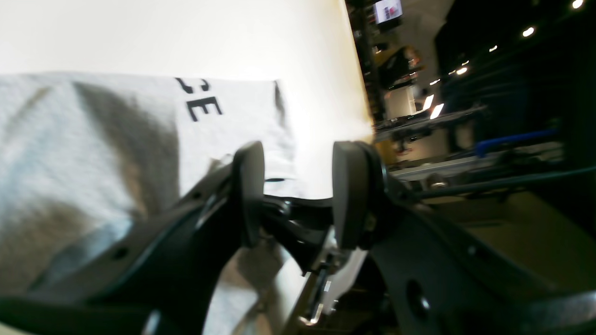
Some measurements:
Q1. Tell which is farther away: the surface at (344,264) or the surface at (133,68).
1) the surface at (344,264) 2) the surface at (133,68)
A1. 1

Q2. Say the depth of the surface at (74,123).
1) 8.6cm 2) 14.7cm
A2. 2

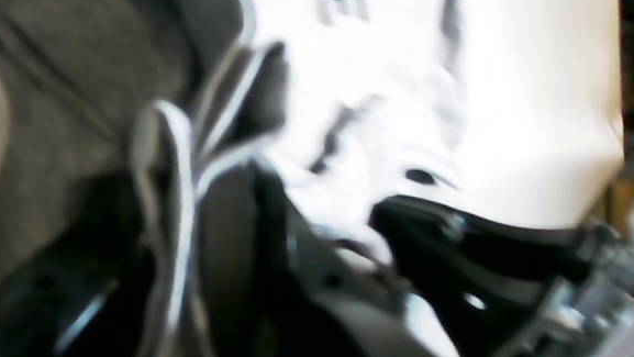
Q3. Tell which is farther away: the surface at (318,268) or the surface at (2,187).
1) the surface at (2,187) 2) the surface at (318,268)
A3. 1

Q4. Say the depth of the surface at (575,345).
1) 53.5cm 2) 6.3cm 3) 12.9cm 4) 26.2cm
A4. 4

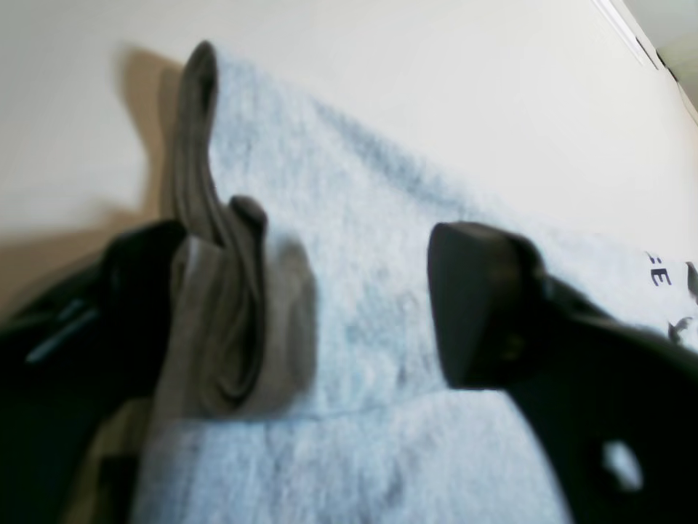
Q5. Tell which is farther away: the surface at (314,196) or the surface at (70,139).
1) the surface at (314,196) 2) the surface at (70,139)
A5. 1

Q6. Say the depth of the surface at (138,177).
1) 11.0cm 2) 23.8cm
A6. 1

